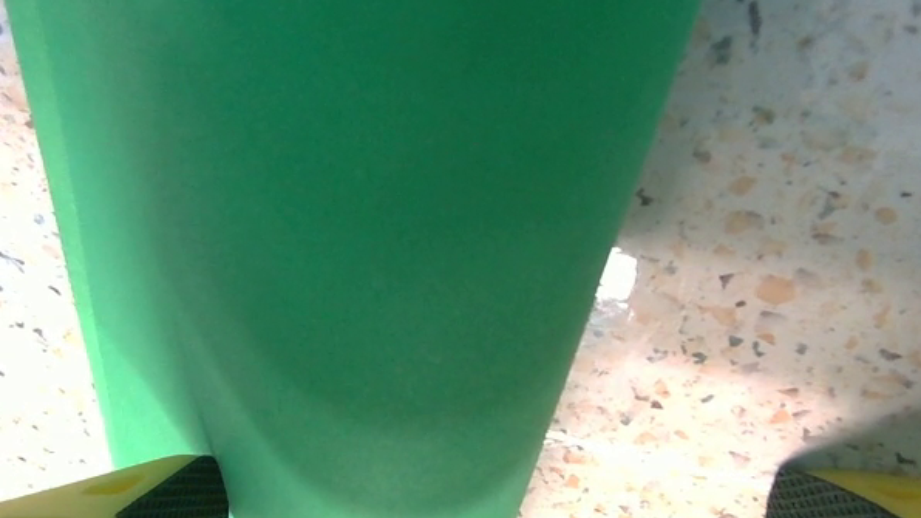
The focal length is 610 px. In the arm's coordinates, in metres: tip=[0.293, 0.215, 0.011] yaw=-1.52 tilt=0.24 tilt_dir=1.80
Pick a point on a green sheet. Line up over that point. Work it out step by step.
Green sheet: pixel (345, 118)
Spot straight below the gripper: (505, 484)
Gap right in the image: about -0.015 m
Gap up in the image: about 0.059 m
Image right, in the arm's axes = (cos(yaw), sin(yaw)) = (cos(-1.52), sin(-1.52)) = (0.051, -0.999)
Image up, in the arm's axes = (-sin(yaw), cos(yaw)) = (0.999, 0.051)
Move = gap right * image right + gap up * image up = -0.015 * (0.051, -0.999) + 0.059 * (0.999, 0.051) = (0.058, 0.018) m
Target = tip + move = (0.293, 0.215) + (0.058, 0.018) = (0.351, 0.233) m
Distance to move = sqrt(0.058^2 + 0.018^2) = 0.061 m
Already lined up (within 0.02 m)? 0.061 >= 0.02, so no
